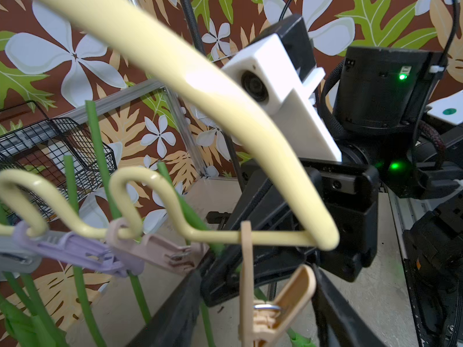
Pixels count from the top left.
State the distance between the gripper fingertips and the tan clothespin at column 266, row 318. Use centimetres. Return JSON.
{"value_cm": 1.6}

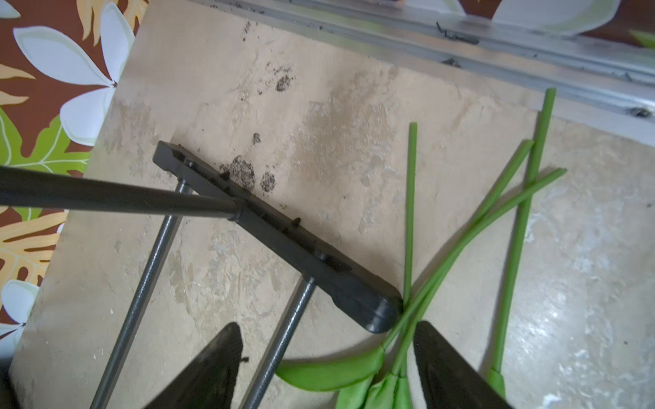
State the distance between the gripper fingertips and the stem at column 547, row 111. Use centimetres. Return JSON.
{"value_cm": 18.0}

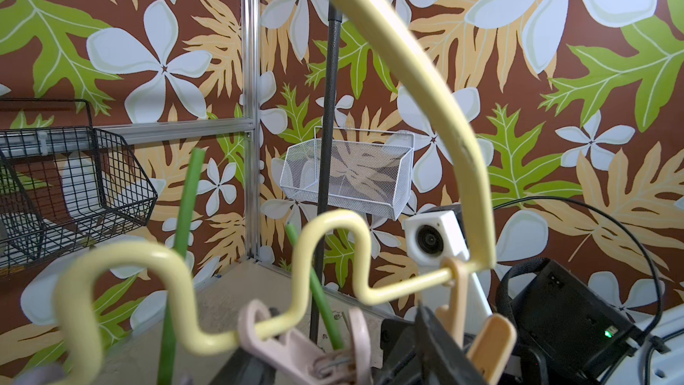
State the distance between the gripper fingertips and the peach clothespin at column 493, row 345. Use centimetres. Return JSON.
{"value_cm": 6.5}

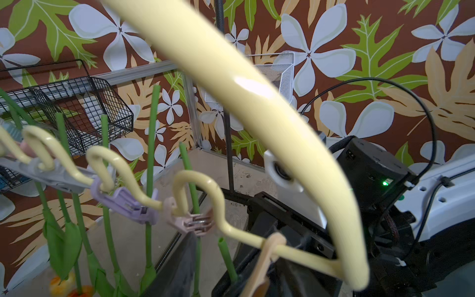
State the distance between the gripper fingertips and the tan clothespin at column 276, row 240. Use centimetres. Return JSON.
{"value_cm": 2.3}

